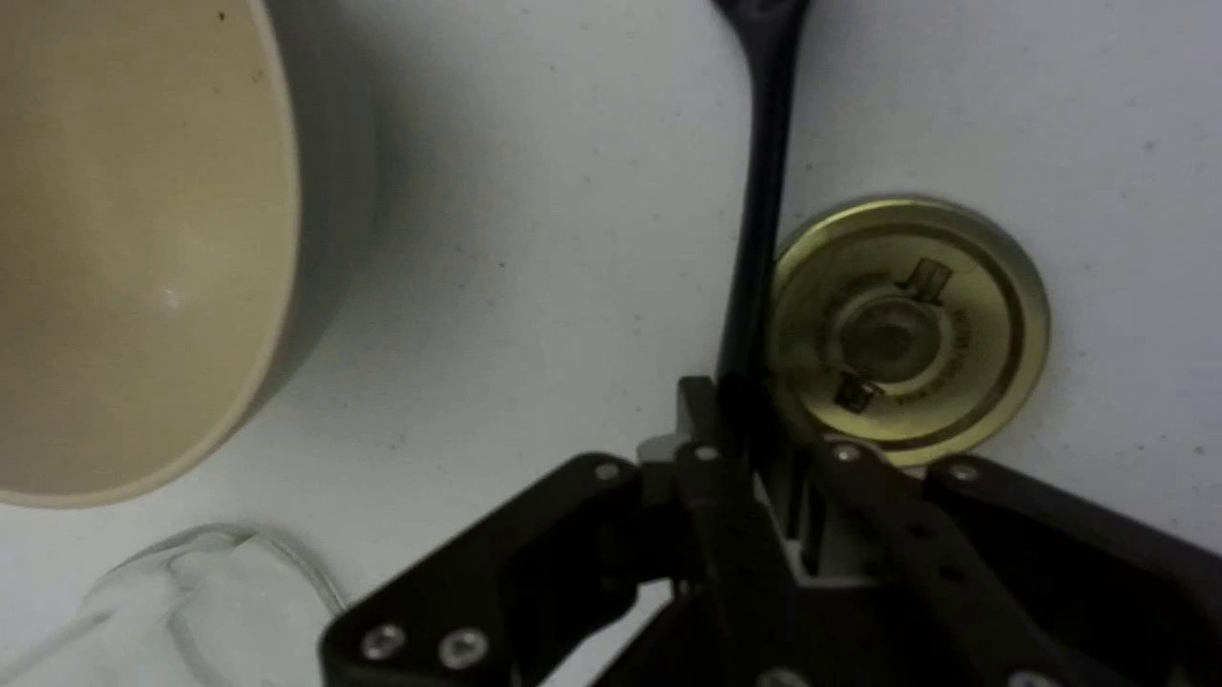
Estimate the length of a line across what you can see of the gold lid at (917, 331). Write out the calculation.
Real span ≈ 6.4 cm
Endpoints: (773, 279), (1040, 376)
Span in pixels = √((1040 - 773)² + (376 - 279)²) = 284 px
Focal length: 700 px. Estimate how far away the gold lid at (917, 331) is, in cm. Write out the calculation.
Depth = focal length · real span / span in pixels = 700 · 6.4 / 284 = 15.8 cm
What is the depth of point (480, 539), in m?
0.102
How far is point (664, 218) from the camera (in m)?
0.176
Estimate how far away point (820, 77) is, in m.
0.160
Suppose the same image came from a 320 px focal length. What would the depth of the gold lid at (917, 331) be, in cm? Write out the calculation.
Depth = focal length · real span / span in pixels = 320 · 6.4 / 284 = 7.2 cm
